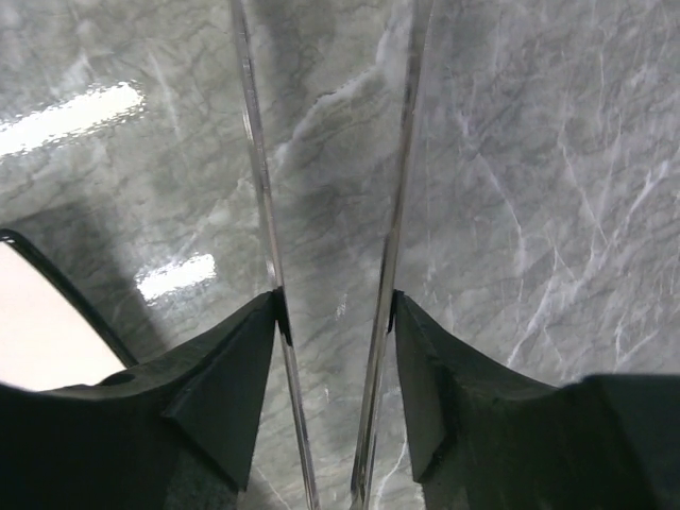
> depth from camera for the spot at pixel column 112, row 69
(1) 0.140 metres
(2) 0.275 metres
1
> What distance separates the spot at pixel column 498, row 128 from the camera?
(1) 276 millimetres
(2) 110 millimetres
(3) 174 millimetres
3
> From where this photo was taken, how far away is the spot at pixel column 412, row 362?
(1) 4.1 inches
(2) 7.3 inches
1
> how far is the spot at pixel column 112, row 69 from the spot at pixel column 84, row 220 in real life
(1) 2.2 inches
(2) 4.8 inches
1
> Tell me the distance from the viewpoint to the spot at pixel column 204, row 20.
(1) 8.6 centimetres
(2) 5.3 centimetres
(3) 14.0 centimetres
3
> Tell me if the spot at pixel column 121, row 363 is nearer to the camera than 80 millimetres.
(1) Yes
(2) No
2
